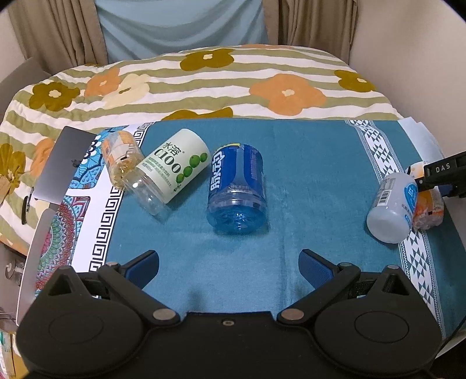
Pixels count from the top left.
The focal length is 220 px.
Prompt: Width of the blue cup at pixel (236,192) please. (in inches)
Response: 2.3in

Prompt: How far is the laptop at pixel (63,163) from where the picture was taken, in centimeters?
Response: 50.5cm

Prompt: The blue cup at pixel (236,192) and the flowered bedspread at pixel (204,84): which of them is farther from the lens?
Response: the flowered bedspread

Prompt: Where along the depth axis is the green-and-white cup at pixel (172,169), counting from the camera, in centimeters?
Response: 24.5cm

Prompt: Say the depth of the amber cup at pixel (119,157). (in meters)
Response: 0.257m

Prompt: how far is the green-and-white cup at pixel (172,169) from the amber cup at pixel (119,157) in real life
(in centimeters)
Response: 8.2cm

